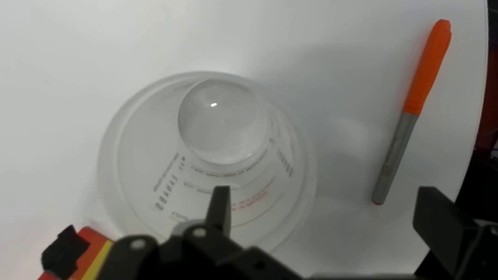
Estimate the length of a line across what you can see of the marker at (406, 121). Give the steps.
Real size ~ 14.1 cm
Edges: (374, 202), (447, 20)
Size in pixels = sqrt((447 - 374)**2 + (202 - 20)**2) = 196 px
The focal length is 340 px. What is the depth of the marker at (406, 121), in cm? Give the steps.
Depth = focal length * real size / size in pixels = 340 * 14.1 / 196 = 24.5 cm
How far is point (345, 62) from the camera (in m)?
0.24
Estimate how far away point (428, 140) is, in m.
0.27
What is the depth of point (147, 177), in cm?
18.8
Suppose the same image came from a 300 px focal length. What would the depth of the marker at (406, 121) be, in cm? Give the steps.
Depth = focal length * real size / size in pixels = 300 * 14.1 / 196 = 21.6 cm
